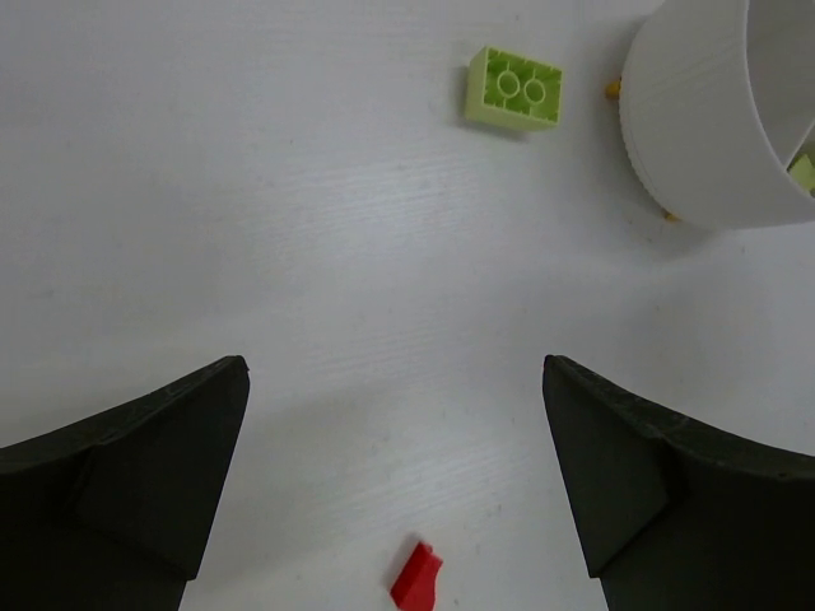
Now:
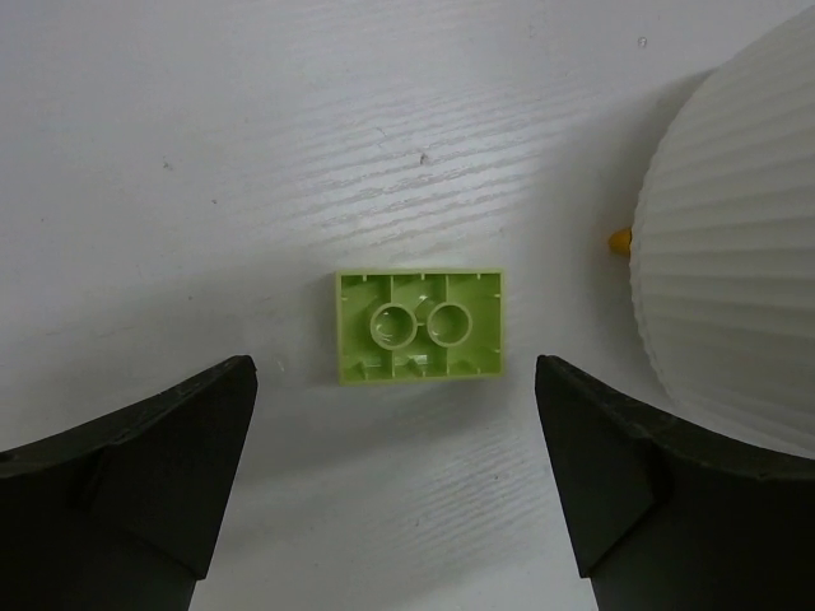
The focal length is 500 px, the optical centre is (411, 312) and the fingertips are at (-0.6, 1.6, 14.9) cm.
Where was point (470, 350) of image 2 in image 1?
[542, 109]
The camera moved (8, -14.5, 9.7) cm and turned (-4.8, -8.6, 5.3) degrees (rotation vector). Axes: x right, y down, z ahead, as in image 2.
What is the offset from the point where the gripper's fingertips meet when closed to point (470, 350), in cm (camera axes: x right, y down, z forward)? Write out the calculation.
Match in image 1: (542, 109)
Lens distortion: small
Corrected for the turn = (542, 109) rotated by (4.8, 8.6, -5.3) degrees = (610, 30)
Disparity in y = 30 - 350 = -320 px
Pixels from centre = 30 - 312 = -282 px
Depth = (focal length * move down - pixels from centre * move ahead) / disparity = (500 * (-14.5) - (-282) * 9.7) / (-320) = (-7250 - (-2735.4)) / (-320) = -4514.6 / (-320) = 14.1 cm
Right of the camera = (x - centre x) * depth / focal length = (470 - 411) * 14.1 / 500 = 1.7 cm
Down from the camera = (y - centre y) * depth / focal length = (350 - 312) * 14.1 / 500 = 1.1 cm
From the fingertips = (right, down, depth) - fingertips = (1.7, 1.1, 14.1) - (-0.6, 1.6, 14.9) = (2.3, -0.5, -0.8) cm
Would closing now pinch that exact spot? maybe
